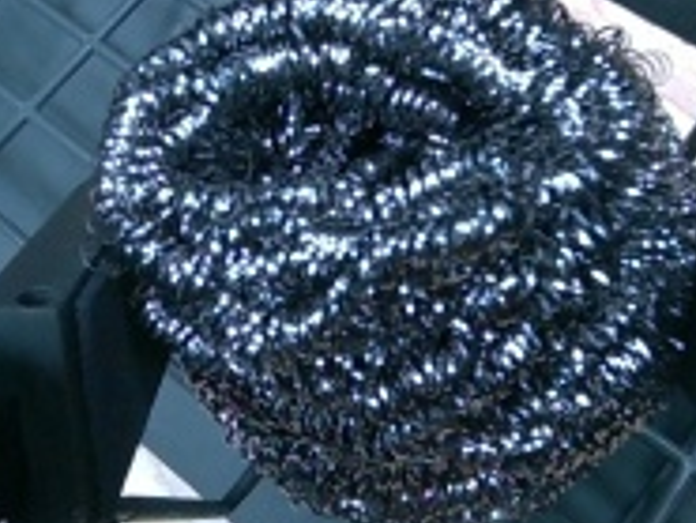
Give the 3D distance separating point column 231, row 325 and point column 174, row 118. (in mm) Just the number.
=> 23
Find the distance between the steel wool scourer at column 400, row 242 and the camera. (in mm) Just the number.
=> 73
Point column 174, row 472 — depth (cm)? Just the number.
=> 17.9
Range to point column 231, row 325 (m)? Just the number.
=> 0.077
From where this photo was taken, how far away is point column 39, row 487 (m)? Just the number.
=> 0.077
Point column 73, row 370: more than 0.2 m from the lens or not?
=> no
